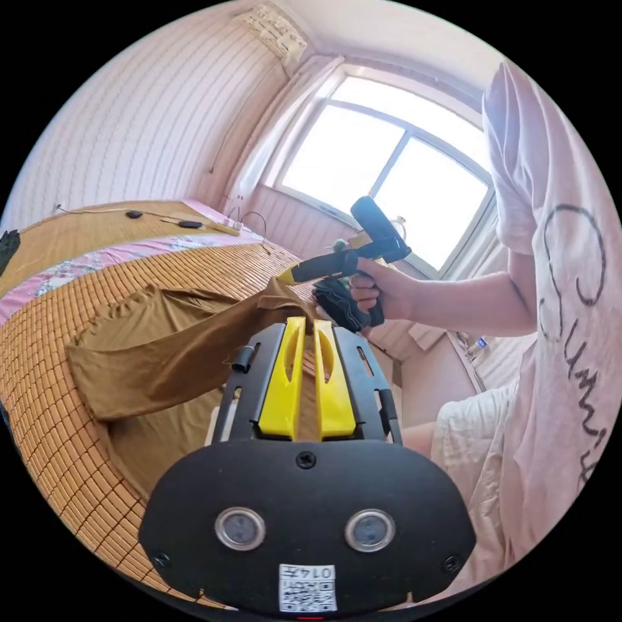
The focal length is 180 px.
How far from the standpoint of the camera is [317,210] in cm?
187.6

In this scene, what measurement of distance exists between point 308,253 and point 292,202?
66.2 cm

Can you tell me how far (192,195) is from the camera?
5.001ft

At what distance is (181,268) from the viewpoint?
0.658m

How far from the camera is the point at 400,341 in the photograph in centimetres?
214.7

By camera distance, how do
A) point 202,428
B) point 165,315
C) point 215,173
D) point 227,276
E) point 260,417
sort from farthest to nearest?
point 215,173, point 227,276, point 165,315, point 202,428, point 260,417

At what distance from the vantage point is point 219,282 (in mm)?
733

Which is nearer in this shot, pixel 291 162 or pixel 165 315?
pixel 165 315

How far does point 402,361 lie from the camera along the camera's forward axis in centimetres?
224.6

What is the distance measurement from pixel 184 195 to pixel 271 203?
105.8cm

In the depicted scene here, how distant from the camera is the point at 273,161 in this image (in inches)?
68.51

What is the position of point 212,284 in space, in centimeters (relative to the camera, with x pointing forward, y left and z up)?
(69.4, 43.2, 13.6)

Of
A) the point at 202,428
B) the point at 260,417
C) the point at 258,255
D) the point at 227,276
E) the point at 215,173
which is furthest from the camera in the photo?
the point at 215,173

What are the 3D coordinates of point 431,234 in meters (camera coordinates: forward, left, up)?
(1.712, -1.331, 0.945)

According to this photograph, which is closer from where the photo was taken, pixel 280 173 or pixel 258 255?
pixel 258 255

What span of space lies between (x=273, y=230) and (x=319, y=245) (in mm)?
640

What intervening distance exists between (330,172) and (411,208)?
3.463ft

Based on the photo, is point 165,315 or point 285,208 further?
point 285,208

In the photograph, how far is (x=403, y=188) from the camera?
5.341 ft

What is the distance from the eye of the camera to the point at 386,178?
1644mm

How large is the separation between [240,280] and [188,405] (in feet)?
2.065

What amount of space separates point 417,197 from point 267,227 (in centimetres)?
184.8

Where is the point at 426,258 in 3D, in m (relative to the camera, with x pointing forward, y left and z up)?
(1.835, -1.288, 0.684)
